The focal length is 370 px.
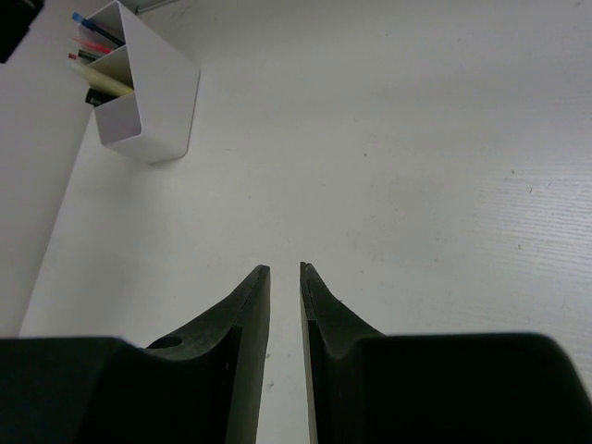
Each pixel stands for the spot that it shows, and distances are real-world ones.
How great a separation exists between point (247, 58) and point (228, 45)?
0.176 feet

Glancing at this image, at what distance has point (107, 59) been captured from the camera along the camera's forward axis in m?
0.456

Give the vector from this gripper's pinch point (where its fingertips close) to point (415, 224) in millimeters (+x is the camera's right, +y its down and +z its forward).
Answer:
(106, -20, 163)

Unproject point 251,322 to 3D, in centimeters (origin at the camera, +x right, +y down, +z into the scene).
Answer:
(-1.1, 2.4, 8.9)

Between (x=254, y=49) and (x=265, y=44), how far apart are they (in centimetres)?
1.8

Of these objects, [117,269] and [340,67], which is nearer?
[340,67]

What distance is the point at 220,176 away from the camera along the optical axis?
0.456 meters

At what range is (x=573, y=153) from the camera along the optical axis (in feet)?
0.859

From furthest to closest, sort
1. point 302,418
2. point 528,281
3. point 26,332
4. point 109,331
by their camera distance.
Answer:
point 26,332, point 109,331, point 302,418, point 528,281

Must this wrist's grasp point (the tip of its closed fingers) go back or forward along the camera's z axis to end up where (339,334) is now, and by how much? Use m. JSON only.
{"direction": "back", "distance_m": 0.071}

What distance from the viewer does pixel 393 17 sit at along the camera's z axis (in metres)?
0.375

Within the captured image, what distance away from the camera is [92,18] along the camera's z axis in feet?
1.495

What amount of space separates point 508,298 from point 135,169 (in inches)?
20.53

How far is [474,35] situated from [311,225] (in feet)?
0.746

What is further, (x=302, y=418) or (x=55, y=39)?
(x=55, y=39)

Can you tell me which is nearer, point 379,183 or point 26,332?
point 379,183

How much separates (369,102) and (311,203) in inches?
4.63

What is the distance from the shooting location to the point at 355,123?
36.9cm

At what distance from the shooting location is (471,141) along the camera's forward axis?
303 millimetres

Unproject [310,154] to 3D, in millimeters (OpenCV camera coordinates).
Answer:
(13, -75, 390)

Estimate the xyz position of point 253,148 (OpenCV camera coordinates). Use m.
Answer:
(-0.052, -0.091, 0.436)

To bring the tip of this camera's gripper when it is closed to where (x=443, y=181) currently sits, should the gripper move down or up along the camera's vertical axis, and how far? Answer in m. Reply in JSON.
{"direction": "up", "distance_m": 0.055}

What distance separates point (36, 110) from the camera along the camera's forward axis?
2.095 ft

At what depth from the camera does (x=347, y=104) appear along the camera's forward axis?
380 mm

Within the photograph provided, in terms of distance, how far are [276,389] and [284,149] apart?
250 millimetres

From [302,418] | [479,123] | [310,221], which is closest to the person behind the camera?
[479,123]

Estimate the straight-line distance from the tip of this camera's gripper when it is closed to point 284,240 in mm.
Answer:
231
